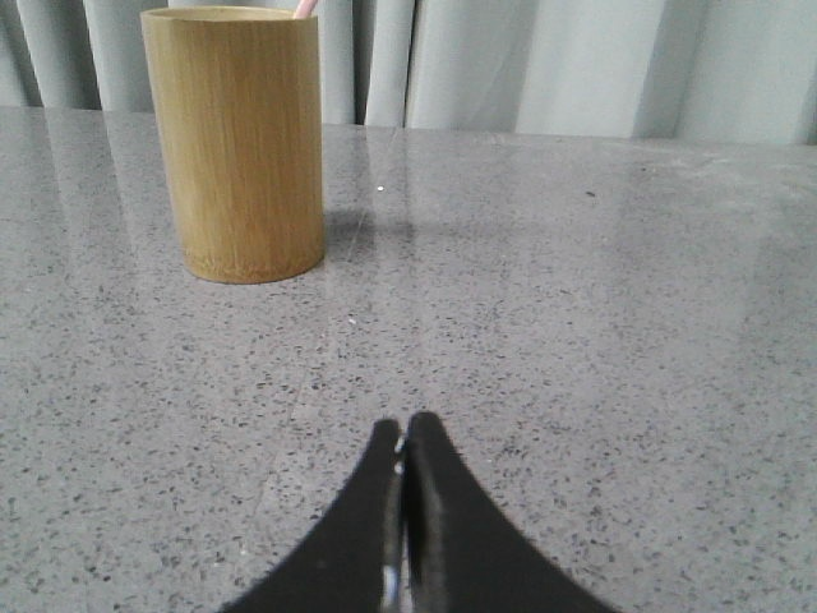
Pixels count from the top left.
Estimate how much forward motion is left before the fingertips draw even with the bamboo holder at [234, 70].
Roughly 19.8 cm ahead of the tips.

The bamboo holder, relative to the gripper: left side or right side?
I'd say left.

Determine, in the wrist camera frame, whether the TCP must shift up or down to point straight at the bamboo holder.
Up, in its own frame.

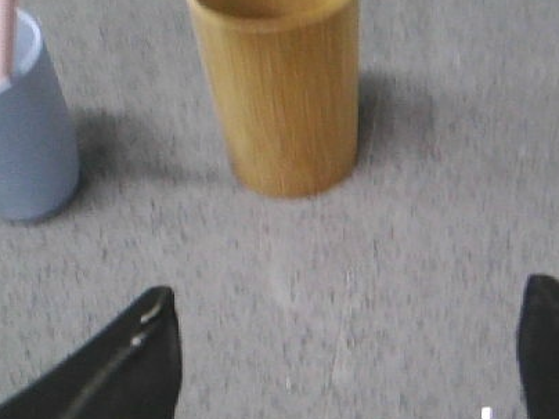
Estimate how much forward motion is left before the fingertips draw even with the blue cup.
Roughly 20.7 cm ahead of the tips.

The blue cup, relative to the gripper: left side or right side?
I'd say left.

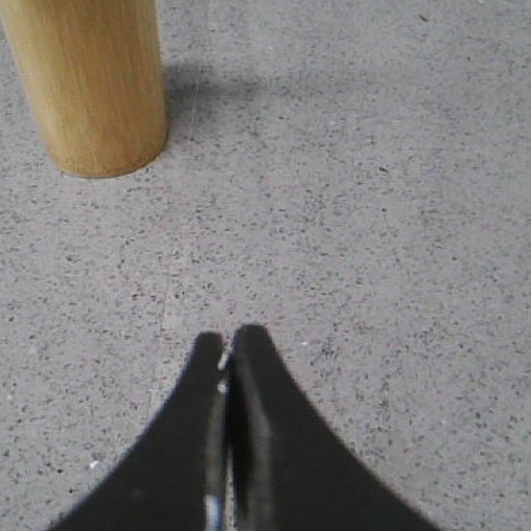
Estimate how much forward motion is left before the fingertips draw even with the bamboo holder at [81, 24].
Roughly 25.3 cm ahead of the tips.

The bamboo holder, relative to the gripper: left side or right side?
I'd say left.

